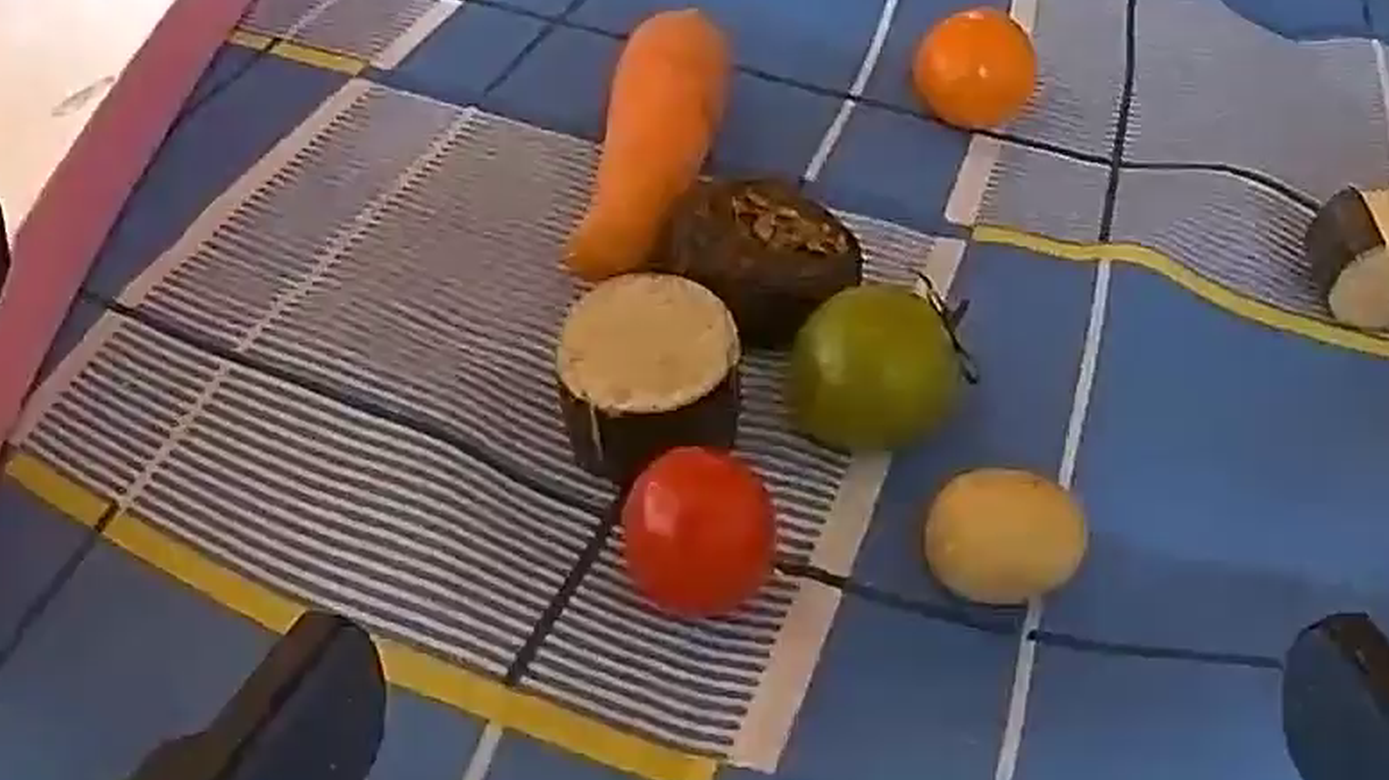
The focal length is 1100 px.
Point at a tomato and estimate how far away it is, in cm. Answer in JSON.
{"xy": [700, 516], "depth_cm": 17.3}
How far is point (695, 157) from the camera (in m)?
0.256
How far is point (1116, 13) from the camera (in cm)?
35.4
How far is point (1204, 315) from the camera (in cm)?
25.4
